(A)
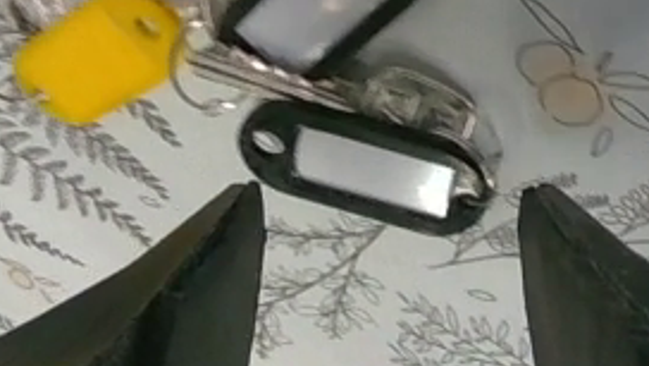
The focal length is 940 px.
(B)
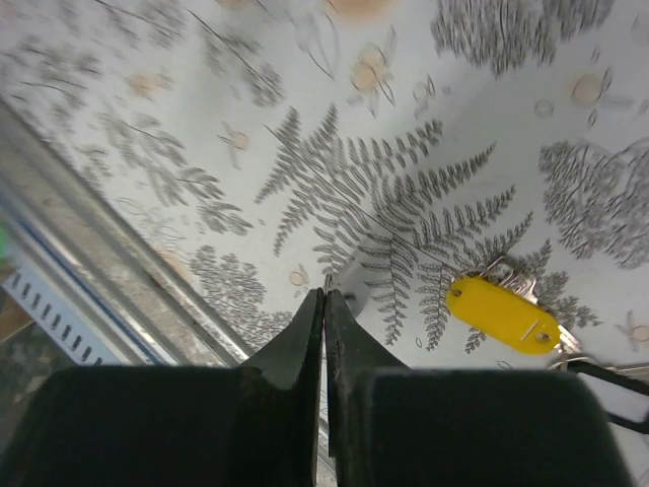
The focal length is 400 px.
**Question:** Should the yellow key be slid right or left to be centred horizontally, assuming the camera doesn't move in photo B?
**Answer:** left

